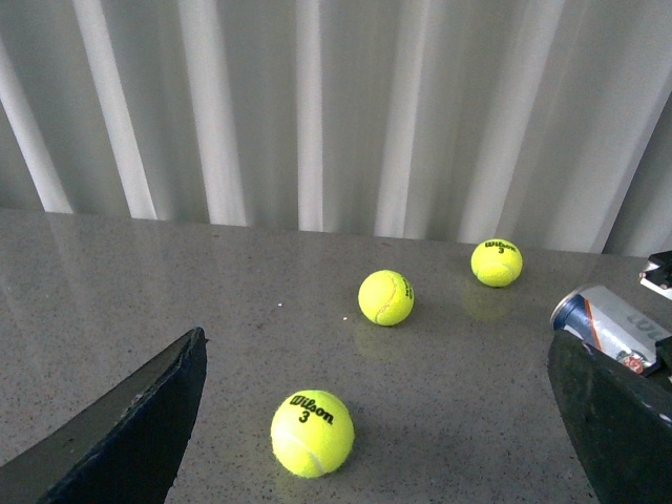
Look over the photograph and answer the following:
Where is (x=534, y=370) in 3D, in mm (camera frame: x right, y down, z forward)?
(223, 125, 466)

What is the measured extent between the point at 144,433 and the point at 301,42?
580mm

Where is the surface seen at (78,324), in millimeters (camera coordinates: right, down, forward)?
(-306, 79, 493)

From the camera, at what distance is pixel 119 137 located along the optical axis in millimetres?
647

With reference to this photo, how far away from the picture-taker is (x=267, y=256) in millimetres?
648

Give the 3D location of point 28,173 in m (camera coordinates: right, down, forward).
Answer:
(-0.527, -0.145, 0.713)

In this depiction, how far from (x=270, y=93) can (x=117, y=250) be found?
13.16 inches

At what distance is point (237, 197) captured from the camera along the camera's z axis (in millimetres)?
695

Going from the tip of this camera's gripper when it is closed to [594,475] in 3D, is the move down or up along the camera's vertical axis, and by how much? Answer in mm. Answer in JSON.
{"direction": "down", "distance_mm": 23}

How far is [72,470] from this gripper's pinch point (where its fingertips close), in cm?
6.4

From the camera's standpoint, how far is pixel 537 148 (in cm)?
62.4

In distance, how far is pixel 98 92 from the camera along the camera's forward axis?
61.4 cm

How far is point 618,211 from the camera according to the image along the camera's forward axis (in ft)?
2.231

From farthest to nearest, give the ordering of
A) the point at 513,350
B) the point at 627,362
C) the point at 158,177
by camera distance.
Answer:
the point at 158,177 → the point at 513,350 → the point at 627,362

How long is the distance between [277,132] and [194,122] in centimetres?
12.8

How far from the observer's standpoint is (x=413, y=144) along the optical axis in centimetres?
61.6

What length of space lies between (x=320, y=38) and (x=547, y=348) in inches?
18.96

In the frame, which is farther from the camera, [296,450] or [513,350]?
[513,350]

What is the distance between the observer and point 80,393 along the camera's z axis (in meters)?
0.408

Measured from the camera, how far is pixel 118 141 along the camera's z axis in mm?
651

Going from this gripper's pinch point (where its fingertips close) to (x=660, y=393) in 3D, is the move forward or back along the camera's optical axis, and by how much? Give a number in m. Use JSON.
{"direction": "back", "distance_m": 0.025}

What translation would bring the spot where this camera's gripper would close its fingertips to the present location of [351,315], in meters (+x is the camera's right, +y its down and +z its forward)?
(0.011, 0.051, 0.431)

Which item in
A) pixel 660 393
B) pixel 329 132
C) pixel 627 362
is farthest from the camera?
pixel 329 132

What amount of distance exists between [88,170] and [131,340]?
15.62 inches

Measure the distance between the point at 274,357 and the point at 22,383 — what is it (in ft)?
0.824

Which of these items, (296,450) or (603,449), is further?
(296,450)

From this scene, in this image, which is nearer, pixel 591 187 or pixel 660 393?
pixel 660 393
